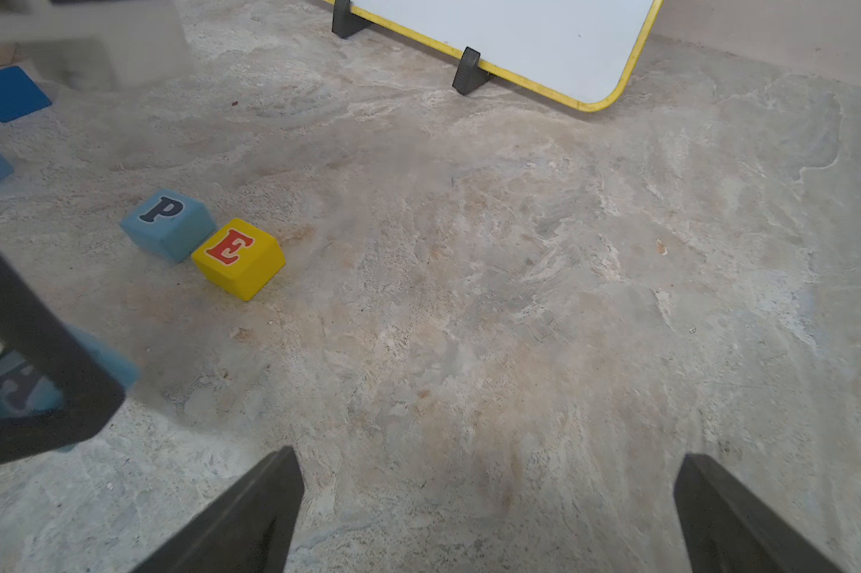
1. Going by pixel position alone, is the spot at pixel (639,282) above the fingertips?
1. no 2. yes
2. yes
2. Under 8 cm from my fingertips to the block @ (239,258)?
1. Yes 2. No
2. No
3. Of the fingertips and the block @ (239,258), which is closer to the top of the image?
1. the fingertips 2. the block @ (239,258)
2. the block @ (239,258)
